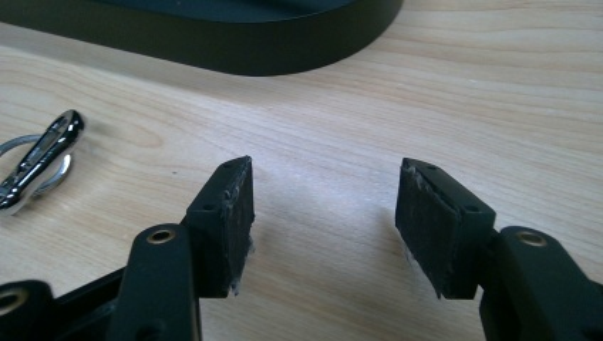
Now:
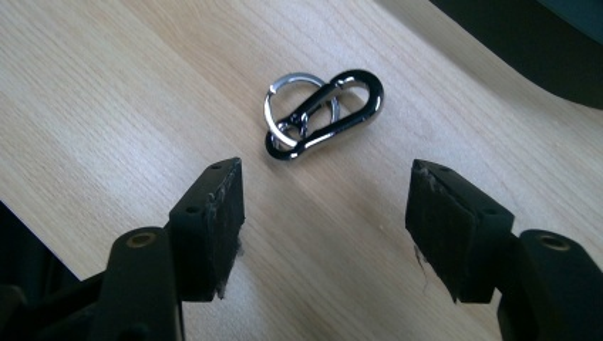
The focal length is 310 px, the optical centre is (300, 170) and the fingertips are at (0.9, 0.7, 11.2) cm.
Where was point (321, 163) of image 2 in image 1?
[55, 201]
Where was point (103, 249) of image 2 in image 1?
out of view
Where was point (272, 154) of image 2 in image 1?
out of view
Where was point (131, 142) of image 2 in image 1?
out of view
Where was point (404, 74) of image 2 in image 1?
[128, 107]
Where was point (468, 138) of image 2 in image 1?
[193, 131]
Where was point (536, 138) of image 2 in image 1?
[252, 110]
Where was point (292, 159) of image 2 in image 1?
[4, 208]
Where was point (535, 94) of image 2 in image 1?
[242, 82]
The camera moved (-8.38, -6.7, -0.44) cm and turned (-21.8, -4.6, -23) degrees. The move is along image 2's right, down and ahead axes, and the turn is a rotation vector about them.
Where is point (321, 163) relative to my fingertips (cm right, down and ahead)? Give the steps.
Same point in image 1: (55, 201)
Lens distortion: small
With the camera's turn undone = (55, 201) rotated by (21.8, 4.6, 23) degrees = (104, -14)
Disparity in x = 104 − 321 = -217 px
Pixels from centre = 104 − 300 = -196 px
Depth = (focal length × move right − pixels from centre × move ahead) ÷ disparity = (310 × (-8.38) − (-196) × (-0.44)) ÷ (-217) = (-2597.8 − 86.24) ÷ (-217) = -2684.04 ÷ (-217) = 12.4 cm
Right of the camera = (x − centre x) × depth ÷ focal length = (321 − 300) × 12.4 ÷ 310 = 0.8 cm
Down from the camera = (y − centre y) × depth ÷ focal length = (163 − 170) × 12.4 ÷ 310 = -0.3 cm
From the fingertips = (right, down, depth) − fingertips = (0.8, -0.3, 12.4) − (0.9, 0.7, 11.2) = (-0.1, -1.0, 1.2) cm
Between the fingers? maybe
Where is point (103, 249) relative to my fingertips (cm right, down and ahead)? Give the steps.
Same point in image 1: out of view, so can't triangulate
Estimated depth ≈ 12.1 cm
Right of the camera = (x − centre x) × depth ÷ focal length = (103 − 300) × 12.1 ÷ 310 = -7.7 cm
Down from the camera = (y − centre y) × depth ÷ focal length = (249 − 170) × 12.1 ÷ 310 = 3.1 cm
From the fingertips = (right, down, depth) − fingertips = (-7.7, 3.1, 12.1) − (0.9, 0.7, 11.2) = (-8.6, 2.4, 0.9) cm
Between the fingers? no
